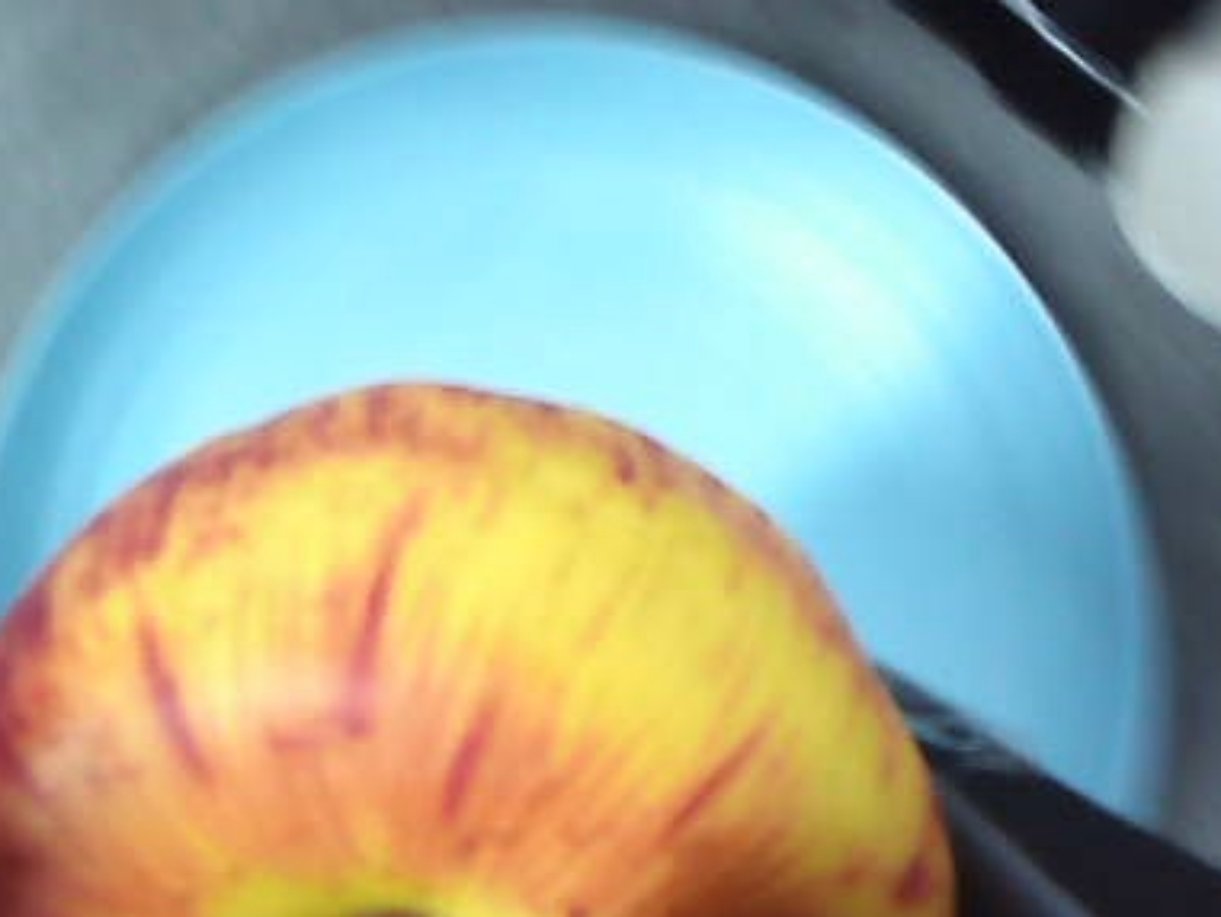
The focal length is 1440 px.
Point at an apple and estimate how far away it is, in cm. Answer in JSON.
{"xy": [431, 706], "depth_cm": 7.6}
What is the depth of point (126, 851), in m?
0.078
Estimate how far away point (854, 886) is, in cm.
8.1
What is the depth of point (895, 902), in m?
0.082
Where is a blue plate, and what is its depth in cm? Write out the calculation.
Location: (623, 222)
Edge pixels: (47, 303), (1120, 455)
Span in the image = sqrt((1120 - 47)^2 + (455 - 303)^2) = 1084 px
Real span ≈ 18.5 cm
Depth = focal length * real span / span in the image = 1440 * 18.5 / 1084 = 24.6 cm
